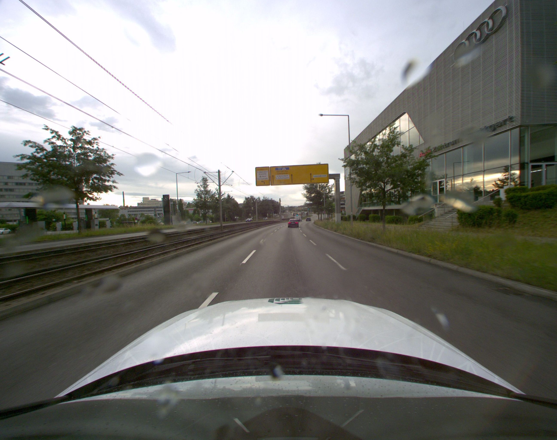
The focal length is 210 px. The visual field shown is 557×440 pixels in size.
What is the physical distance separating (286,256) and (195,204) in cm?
5326

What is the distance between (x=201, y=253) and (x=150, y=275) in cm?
349

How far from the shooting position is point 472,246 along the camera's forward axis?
705 cm

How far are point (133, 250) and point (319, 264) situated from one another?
31.6ft

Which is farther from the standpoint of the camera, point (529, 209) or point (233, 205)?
point (233, 205)

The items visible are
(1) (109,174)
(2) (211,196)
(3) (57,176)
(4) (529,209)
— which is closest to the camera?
(4) (529,209)

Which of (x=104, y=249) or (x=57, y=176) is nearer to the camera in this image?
(x=104, y=249)

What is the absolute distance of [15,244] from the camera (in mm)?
16561

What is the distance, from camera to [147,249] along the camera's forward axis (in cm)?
1078

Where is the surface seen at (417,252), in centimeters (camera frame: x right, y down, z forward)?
(529, 132, 817)

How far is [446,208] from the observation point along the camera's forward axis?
18.9 m

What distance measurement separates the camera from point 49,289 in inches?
172

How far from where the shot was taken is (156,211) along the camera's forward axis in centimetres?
4520

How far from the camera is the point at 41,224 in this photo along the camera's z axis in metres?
29.6

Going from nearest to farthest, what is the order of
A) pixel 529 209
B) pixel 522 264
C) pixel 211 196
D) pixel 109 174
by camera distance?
pixel 522 264, pixel 529 209, pixel 109 174, pixel 211 196

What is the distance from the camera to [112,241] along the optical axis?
13.6 metres

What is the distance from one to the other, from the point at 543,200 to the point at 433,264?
36.3 feet

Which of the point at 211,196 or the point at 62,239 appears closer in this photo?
the point at 62,239

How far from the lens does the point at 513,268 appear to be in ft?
15.7

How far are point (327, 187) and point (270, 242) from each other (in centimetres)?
3420

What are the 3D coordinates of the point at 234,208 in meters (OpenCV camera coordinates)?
(-17.76, -3.60, 77.44)

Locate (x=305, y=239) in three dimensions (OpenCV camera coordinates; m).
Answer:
(1.65, 1.50, 15.22)

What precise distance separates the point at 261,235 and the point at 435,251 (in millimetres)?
13881
